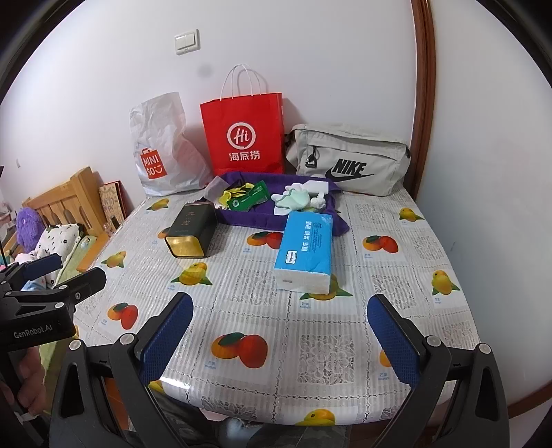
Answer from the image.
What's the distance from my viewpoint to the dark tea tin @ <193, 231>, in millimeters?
It's roughly 385 mm from the lens.

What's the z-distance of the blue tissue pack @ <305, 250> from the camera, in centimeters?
Estimated at 33.9 cm.

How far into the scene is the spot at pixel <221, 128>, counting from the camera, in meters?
I'd say 0.550 m.

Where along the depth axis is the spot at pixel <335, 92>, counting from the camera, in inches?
Maybe 22.2 in.

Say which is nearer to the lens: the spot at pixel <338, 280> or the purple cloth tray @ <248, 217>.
The spot at pixel <338, 280> is closest.

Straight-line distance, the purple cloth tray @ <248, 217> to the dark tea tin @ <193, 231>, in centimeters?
Estimated: 13.3 cm.

